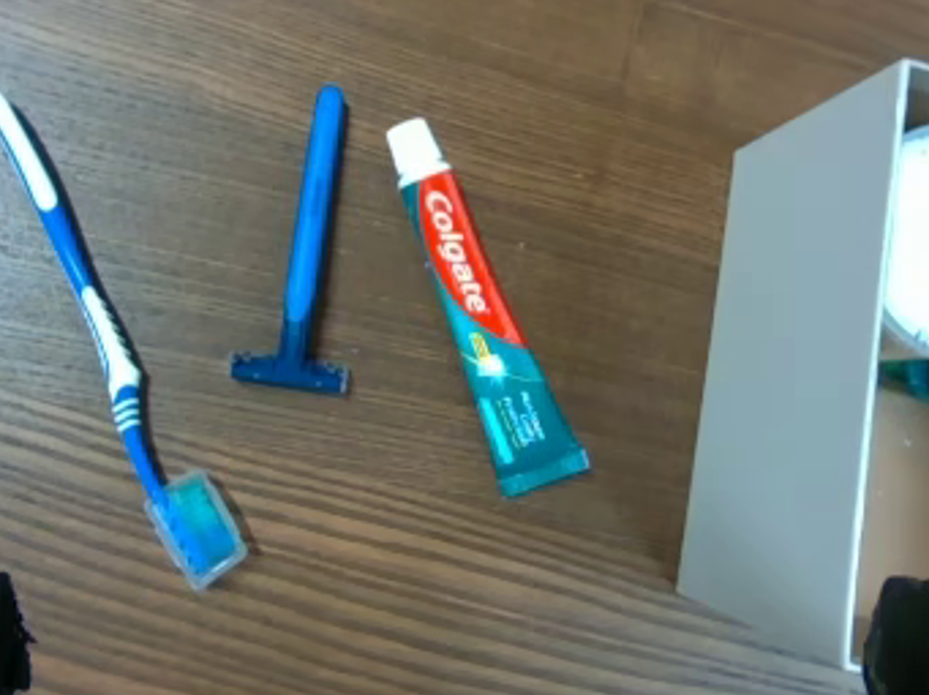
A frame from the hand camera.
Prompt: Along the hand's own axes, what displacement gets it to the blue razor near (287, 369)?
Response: Left by 57 mm, down by 87 mm, forward by 204 mm.

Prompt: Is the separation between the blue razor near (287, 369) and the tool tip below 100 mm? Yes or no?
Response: No.

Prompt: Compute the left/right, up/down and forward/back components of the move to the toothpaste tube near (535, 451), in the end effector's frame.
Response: Right by 33 mm, down by 120 mm, forward by 201 mm.

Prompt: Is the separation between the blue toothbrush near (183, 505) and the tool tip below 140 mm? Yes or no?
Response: No.

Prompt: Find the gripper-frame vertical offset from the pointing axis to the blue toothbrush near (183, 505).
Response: Down by 123 mm.

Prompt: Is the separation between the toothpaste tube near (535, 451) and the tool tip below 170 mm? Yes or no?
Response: No.

